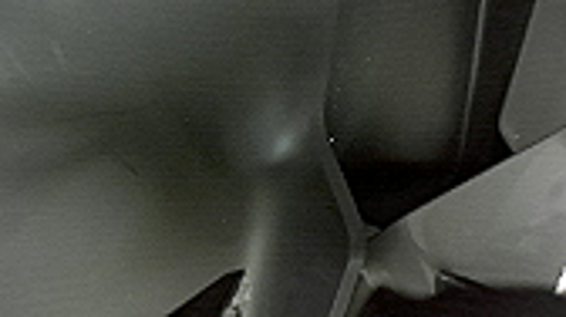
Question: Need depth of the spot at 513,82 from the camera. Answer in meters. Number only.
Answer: 0.250

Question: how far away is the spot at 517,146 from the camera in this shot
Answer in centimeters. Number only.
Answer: 27.6

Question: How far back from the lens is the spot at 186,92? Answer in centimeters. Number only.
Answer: 13.1

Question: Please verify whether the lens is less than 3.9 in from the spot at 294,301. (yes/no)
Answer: no

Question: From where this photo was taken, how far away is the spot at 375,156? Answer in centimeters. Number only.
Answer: 23.8

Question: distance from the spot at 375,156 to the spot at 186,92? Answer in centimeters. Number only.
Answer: 16.0

